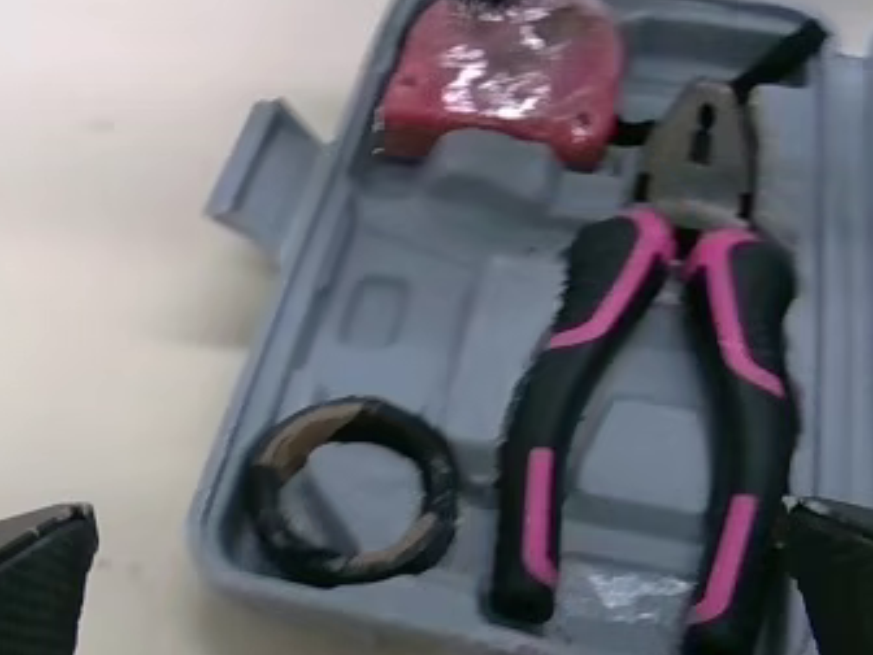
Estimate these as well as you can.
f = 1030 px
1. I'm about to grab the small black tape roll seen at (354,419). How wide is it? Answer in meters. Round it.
0.04
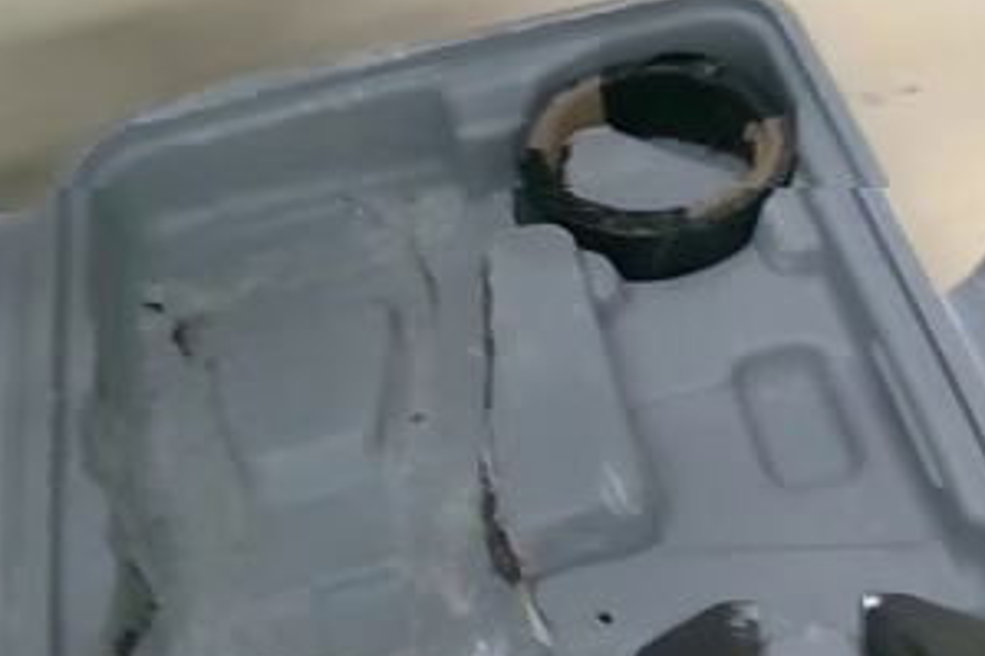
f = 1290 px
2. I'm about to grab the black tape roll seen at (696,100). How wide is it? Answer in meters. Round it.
0.04
